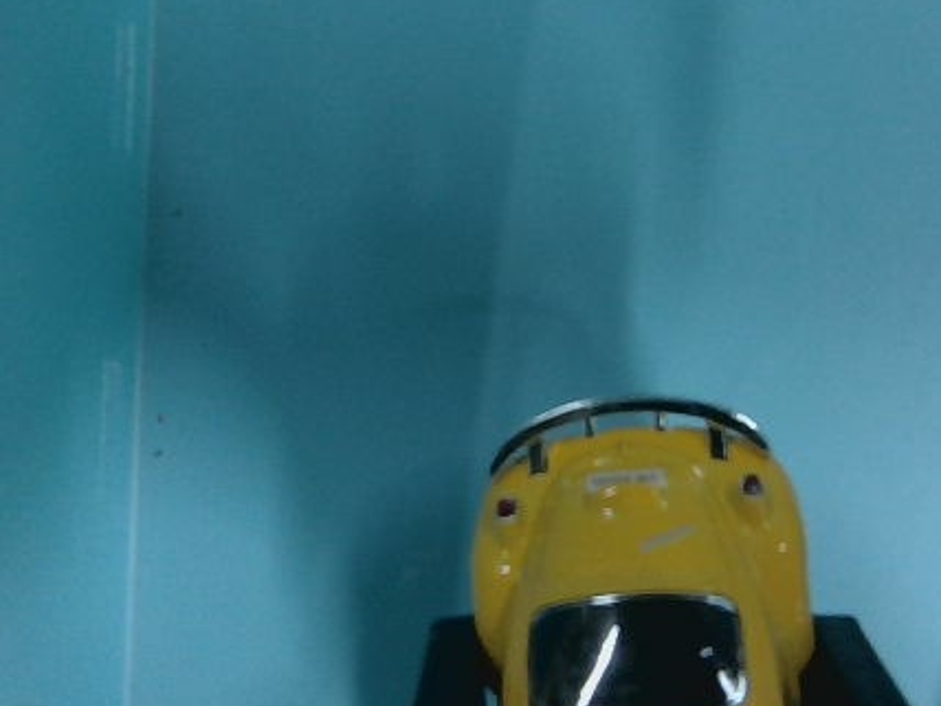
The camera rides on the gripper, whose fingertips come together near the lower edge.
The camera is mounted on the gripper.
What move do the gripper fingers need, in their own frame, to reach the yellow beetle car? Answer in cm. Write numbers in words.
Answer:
Left: zero centimetres, up: three centimetres and back: four centimetres
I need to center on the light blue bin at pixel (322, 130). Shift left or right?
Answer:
Left
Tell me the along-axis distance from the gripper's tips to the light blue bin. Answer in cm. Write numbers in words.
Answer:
Three centimetres
